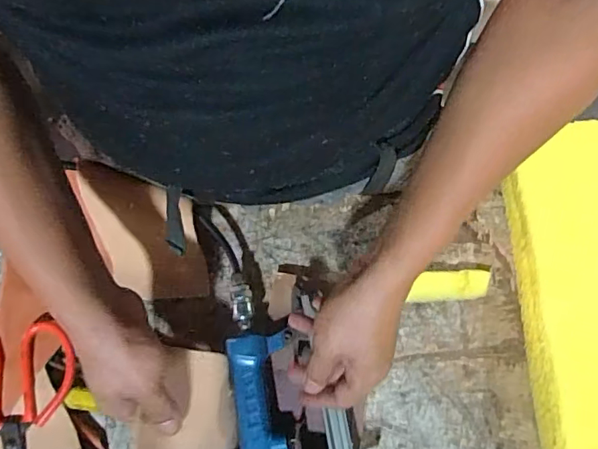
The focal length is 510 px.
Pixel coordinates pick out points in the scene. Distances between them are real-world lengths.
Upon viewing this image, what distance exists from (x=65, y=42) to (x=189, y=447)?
33.8cm

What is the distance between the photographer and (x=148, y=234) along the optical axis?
53.3 centimetres

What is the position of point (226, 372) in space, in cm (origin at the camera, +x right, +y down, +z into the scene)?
(-6.8, 14.2, 47.9)

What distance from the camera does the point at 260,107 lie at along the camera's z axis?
11.03 inches

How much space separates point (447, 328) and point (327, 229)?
16.8 centimetres

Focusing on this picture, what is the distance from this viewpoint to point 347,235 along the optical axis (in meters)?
0.560

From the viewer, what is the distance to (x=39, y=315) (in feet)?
1.762

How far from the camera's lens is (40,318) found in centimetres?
52.8

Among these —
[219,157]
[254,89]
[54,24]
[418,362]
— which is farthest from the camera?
[418,362]

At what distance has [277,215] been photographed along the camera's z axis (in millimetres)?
573

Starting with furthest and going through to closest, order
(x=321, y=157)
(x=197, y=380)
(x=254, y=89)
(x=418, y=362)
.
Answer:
(x=418, y=362)
(x=197, y=380)
(x=321, y=157)
(x=254, y=89)

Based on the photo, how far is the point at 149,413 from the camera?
16.39 inches

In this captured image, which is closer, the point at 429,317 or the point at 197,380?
the point at 197,380

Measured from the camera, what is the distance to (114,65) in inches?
10.16

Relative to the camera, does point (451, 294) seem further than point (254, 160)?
Yes

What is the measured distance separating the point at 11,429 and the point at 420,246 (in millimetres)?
424

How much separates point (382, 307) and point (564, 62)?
0.676 feet

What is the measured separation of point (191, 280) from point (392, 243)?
0.253 meters

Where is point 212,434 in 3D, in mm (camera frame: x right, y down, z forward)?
(-78, 192, 454)

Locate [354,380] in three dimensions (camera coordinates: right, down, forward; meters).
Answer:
(0.047, 0.128, 0.407)

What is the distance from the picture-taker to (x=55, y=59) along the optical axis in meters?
0.268

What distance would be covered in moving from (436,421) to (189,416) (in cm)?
24.4

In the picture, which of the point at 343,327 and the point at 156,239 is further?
the point at 156,239
